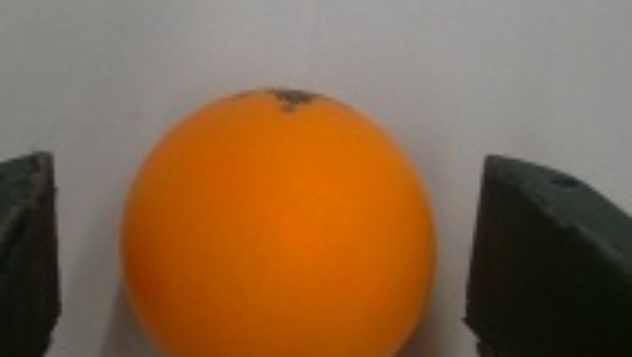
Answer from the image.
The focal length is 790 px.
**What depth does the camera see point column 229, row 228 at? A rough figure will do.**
approximately 9 cm

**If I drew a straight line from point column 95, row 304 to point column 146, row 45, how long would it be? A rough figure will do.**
approximately 5 cm

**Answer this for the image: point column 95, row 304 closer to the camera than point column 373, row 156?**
no

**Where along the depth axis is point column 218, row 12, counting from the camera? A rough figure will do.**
approximately 14 cm

